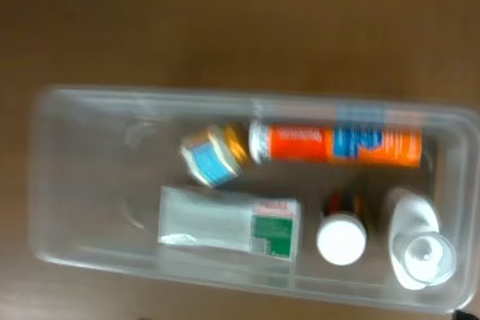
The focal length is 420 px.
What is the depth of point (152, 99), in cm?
32.0
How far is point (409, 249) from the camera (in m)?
0.249
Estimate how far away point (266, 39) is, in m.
0.380
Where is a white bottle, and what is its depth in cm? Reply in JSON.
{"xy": [420, 249], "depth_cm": 24.7}
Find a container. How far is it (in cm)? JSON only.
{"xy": [109, 131], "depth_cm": 40.9}
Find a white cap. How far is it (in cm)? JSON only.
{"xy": [343, 233], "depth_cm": 26.0}
